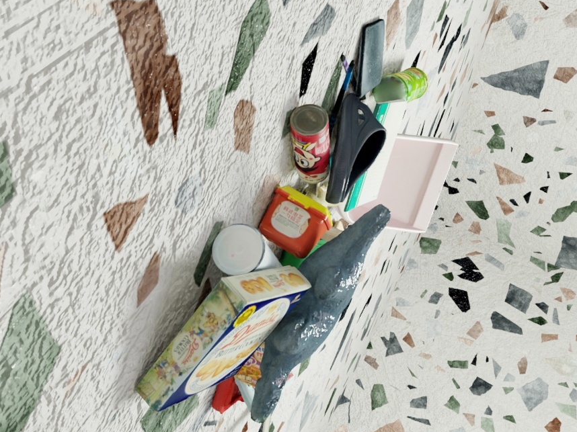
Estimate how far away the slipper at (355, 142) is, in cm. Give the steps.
Opposite edges: (353, 93), (338, 204)
Actual size parallel to the image plane ≈ 18.2 cm
Size in pixels = √((353 - 338)² + (204 - 93)²) = 112 px
Focal length ≈ 620 px
Distance = focal length × actual size / size in pixels = 620 × 18.2 / 112 = 100.8 cm
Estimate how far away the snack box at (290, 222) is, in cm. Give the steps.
Opposite edges: (273, 192), (330, 228)
Actual size parallel to the image plane ≈ 9.9 cm
Size in pixels = √((330 - 273)² + (228 - 192)²) = 67 px
Distance = focal length × actual size / size in pixels = 620 × 9.9 / 67 = 91.6 cm
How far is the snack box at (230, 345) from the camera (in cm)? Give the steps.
Opposite edges: (282, 266), (158, 410)
Actual size parallel to the image plane ≈ 23.6 cm
Size in pixels = √((282 - 158)² + (410 - 266)²) = 190 px
Distance = focal length × actual size / size in pixels = 620 × 23.6 / 190 = 77.0 cm
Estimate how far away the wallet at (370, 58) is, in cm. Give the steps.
Opposite edges: (372, 21), (366, 94)
Actual size parallel to the image plane ≈ 12.5 cm
Size in pixels = √((372 - 366)² + (94 - 21)²) = 73 px
Distance = focal length × actual size / size in pixels = 620 × 12.5 / 73 = 106.2 cm
